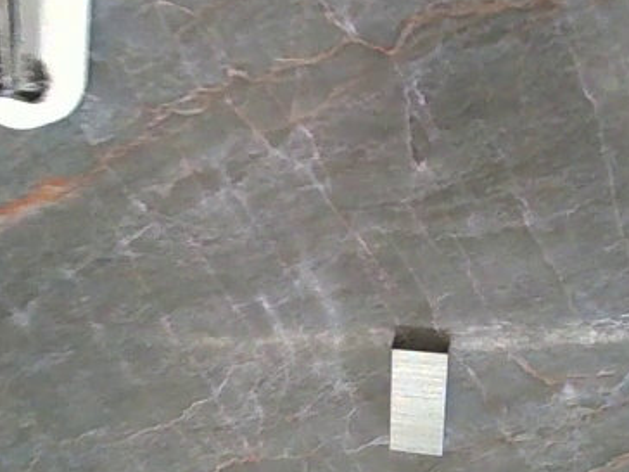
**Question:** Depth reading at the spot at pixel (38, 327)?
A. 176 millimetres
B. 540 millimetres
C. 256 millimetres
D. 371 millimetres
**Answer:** A. 176 millimetres

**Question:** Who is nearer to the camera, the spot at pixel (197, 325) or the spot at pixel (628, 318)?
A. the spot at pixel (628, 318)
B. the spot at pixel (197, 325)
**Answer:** A. the spot at pixel (628, 318)

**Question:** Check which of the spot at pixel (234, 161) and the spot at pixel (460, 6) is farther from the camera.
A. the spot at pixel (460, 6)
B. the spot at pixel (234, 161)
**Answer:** B. the spot at pixel (234, 161)

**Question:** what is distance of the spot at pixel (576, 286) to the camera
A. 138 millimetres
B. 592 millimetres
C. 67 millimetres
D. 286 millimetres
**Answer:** A. 138 millimetres

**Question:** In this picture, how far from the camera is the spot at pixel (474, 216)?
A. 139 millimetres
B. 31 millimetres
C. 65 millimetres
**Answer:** A. 139 millimetres

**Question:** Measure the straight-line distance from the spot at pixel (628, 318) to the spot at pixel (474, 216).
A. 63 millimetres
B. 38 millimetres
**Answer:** B. 38 millimetres

